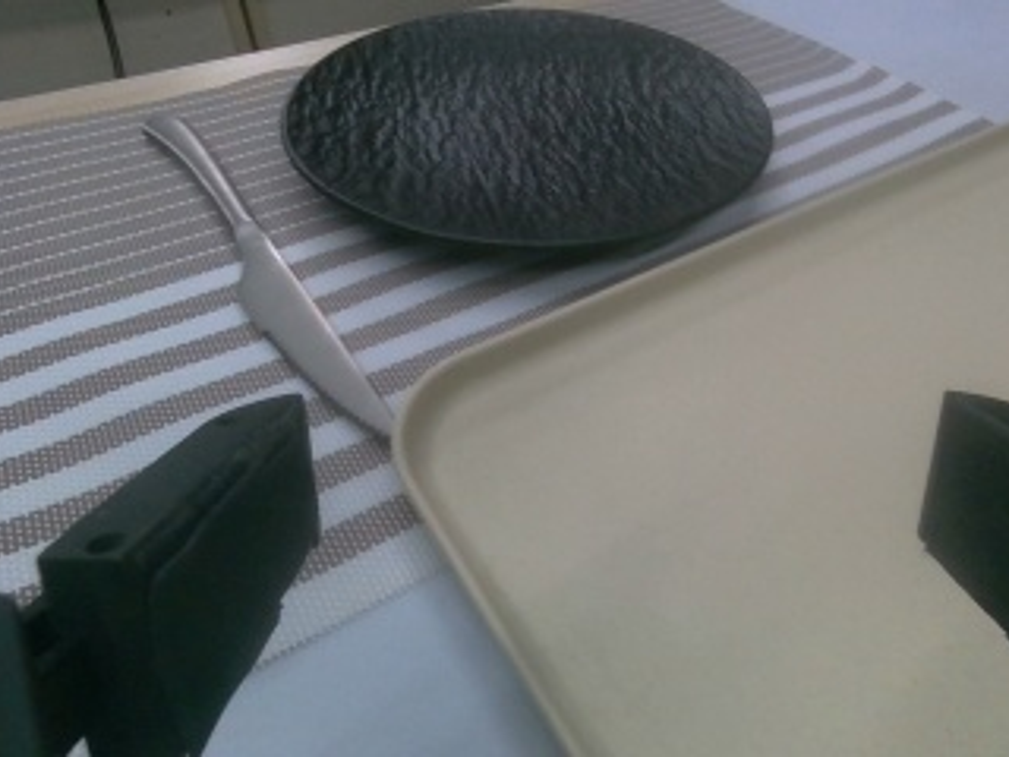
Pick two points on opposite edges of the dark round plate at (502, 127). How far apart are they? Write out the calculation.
Real size ≈ 20.1 cm
Edge pixels: (285, 127), (770, 127)
Size in the image = 770 - 285 = 485 px
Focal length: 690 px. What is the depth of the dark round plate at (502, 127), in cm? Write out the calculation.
Depth = focal length · real size / size in the image = 690 · 20.1 / 485 = 28.6 cm
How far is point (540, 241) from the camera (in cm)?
23.1
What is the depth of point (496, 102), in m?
0.325
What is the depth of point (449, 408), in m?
0.203
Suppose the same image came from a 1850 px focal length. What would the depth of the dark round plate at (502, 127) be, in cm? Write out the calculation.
Depth = focal length · real size / size in the image = 1850 · 20.1 / 485 = 76.7 cm
